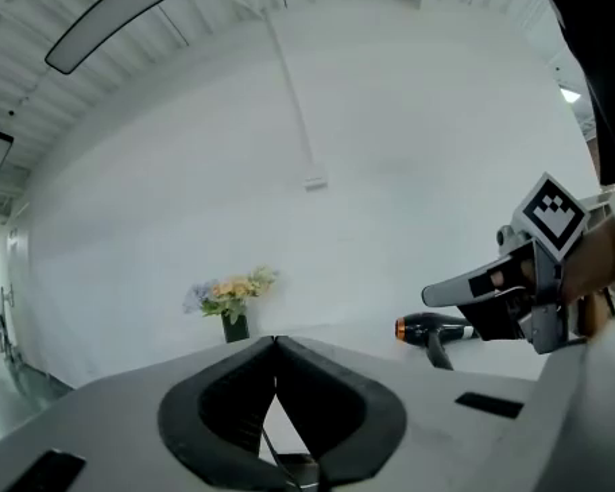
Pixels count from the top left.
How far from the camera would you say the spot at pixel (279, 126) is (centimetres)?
Its depth is about 84.7 cm.
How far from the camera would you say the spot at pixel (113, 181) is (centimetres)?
Its depth is about 91.2 cm.
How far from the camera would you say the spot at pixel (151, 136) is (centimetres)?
Its depth is about 90.4 cm.
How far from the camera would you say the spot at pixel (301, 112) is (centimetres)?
Its depth is about 84.4 cm.
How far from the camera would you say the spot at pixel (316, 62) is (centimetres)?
Its depth is about 85.3 cm.
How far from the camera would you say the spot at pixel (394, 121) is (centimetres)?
Its depth is about 81.3 cm.
